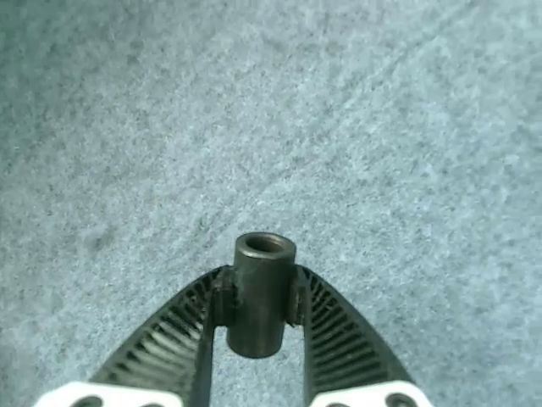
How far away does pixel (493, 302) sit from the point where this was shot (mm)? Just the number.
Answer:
149
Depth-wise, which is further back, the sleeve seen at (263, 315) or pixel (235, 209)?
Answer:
pixel (235, 209)
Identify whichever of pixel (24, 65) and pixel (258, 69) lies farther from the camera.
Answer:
pixel (24, 65)
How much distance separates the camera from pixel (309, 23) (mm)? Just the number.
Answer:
177
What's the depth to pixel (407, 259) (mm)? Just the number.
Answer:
157
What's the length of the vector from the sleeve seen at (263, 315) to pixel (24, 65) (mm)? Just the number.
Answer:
206
